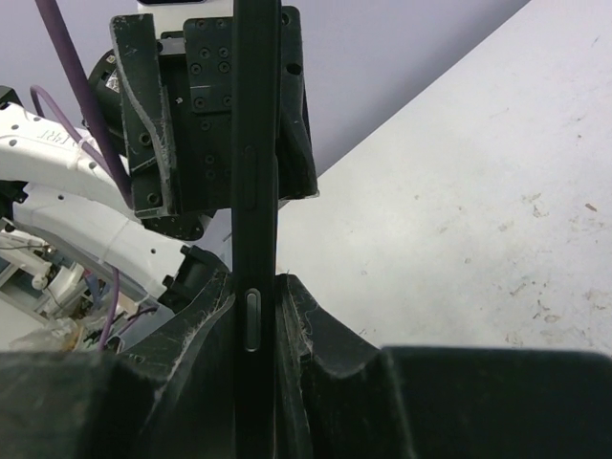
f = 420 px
Question: Need depth of the surface at (x=32, y=335) from the camera.
Answer: about 2441 mm

Question: Quick one: the surface at (x=435, y=264) nearer the lens than the surface at (x=98, y=360)?
Answer: no

Question: farther from camera: the surface at (x=229, y=291) or the surface at (x=131, y=54)?
Answer: the surface at (x=131, y=54)

Question: Tell me the distance from the viewpoint to the surface at (x=319, y=266).
Answer: about 585 mm

